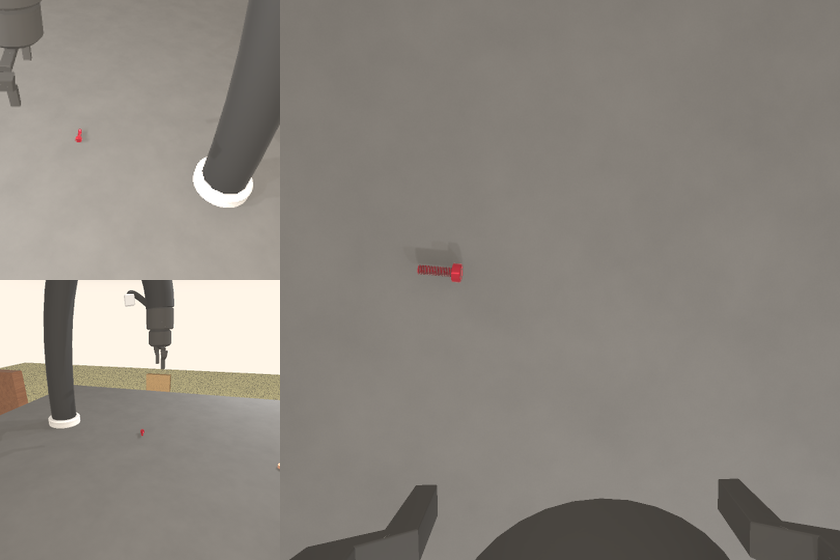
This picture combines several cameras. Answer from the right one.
Input: Tell me the distance from the camera to the bolt at <443, 272>. Tell me briefly.
Output: 29.9 centimetres or so.
Input: depth of the spot at <680, 153>
Tell me briefly.
Output: Approximately 30.5 centimetres.
Input: Need depth of the spot at <680, 101> from the camera. Answer in a sentence.
Output: I'd say 30.2 centimetres.
Input: What is the direct line distance between the spot at <714, 157> and the bolt at <443, 272>? Answer in a sentence.
Output: That's roughly 17.5 centimetres.
Input: Where along the depth axis is the spot at <493, 202>, counting from the camera? Answer in a sentence.
Output: The camera is 30.4 centimetres from the spot at <493, 202>.
Input: What's the camera's distance to the spot at <722, 97>? Answer in a sentence.
Output: It's roughly 30.3 centimetres from the lens.
Input: Quick one: depth of the spot at <714, 157>? Tell me briefly.
Output: 30.6 centimetres.
